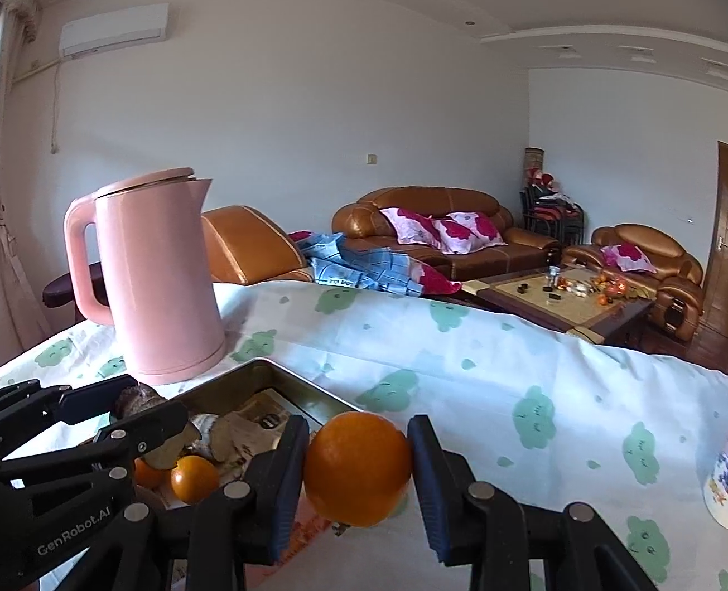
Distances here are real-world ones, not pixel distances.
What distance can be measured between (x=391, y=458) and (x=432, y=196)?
3.130 meters

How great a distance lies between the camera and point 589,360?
29.7cm

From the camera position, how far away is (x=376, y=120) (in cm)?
276.1

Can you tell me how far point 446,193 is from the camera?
3.108m

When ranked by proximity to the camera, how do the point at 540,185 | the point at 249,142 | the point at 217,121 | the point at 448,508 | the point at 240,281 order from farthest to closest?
the point at 540,185 → the point at 249,142 → the point at 217,121 → the point at 240,281 → the point at 448,508

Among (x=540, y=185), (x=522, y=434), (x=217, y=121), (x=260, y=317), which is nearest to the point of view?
(x=522, y=434)

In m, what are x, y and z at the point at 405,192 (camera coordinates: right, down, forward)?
(0.359, -0.902, 2.881)

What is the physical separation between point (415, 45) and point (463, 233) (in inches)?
79.57

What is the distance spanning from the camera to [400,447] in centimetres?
10.2

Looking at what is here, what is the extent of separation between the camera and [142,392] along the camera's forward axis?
0.519 feet

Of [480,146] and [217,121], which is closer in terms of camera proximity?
[217,121]

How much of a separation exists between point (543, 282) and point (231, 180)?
217.7 centimetres

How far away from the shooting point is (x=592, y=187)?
334.1 cm

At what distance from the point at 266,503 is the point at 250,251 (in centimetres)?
128.9

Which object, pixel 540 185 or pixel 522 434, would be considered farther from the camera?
pixel 540 185

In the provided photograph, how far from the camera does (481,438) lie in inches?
10.55

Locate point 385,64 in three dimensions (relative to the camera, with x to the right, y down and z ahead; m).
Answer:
(0.210, -2.154, 2.637)

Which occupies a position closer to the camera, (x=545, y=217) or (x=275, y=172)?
(x=275, y=172)

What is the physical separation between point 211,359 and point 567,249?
3515mm

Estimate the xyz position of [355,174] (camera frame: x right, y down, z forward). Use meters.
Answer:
(-0.067, -1.042, 2.802)

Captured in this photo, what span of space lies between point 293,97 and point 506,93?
281.3 cm

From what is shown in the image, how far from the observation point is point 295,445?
95 millimetres

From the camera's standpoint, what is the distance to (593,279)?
171.6cm
